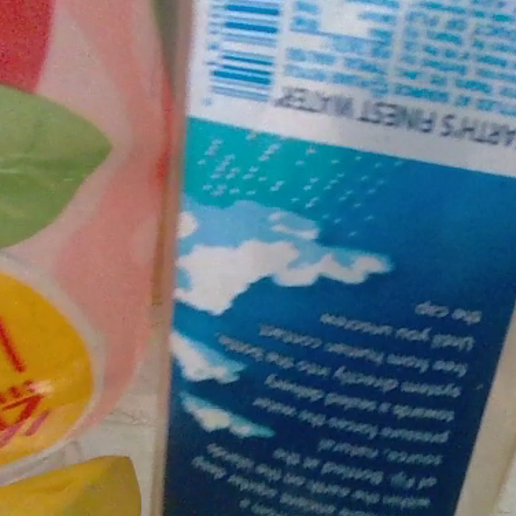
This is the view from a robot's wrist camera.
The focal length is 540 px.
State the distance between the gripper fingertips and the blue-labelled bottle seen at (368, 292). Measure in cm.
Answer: 4.9
